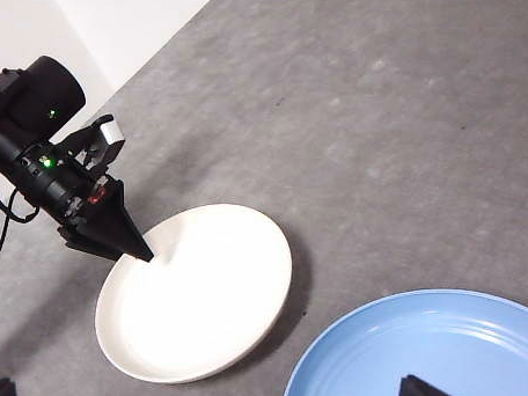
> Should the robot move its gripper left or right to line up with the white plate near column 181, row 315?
left
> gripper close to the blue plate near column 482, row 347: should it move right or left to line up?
right
